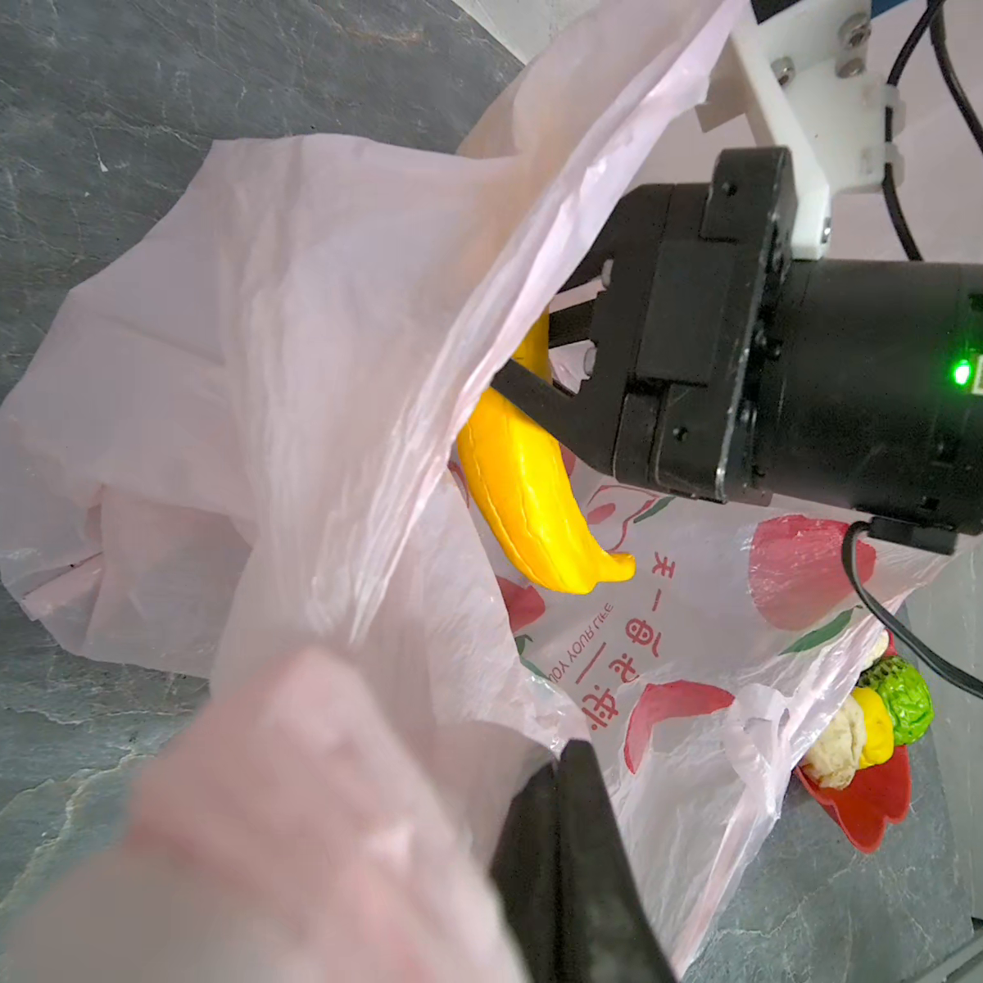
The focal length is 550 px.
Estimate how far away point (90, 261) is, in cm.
24.0
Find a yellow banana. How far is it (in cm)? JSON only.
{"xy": [514, 468], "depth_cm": 15.9}
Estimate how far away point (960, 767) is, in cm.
68.7
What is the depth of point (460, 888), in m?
0.06
